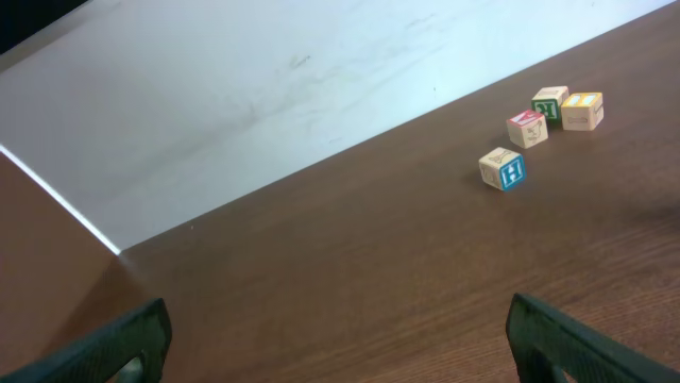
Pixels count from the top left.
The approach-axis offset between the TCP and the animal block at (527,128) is 30.8 cm.
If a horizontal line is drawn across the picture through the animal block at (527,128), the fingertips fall below it.
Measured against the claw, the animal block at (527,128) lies right.
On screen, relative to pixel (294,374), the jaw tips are higher.
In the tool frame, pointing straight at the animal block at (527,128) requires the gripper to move down.
